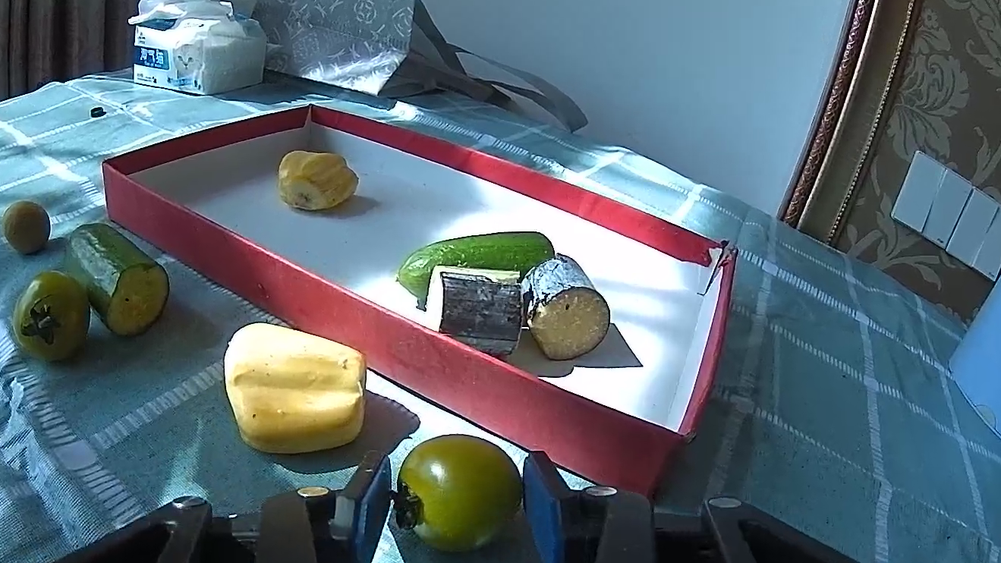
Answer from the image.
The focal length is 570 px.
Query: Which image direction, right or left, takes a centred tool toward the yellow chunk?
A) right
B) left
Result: B
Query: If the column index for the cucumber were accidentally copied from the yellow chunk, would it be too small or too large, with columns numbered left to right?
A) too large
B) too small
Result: B
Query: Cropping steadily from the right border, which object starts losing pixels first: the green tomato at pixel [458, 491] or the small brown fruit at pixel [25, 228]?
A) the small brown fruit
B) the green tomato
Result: B
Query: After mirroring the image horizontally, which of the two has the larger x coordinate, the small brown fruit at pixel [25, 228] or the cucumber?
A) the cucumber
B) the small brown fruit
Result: B
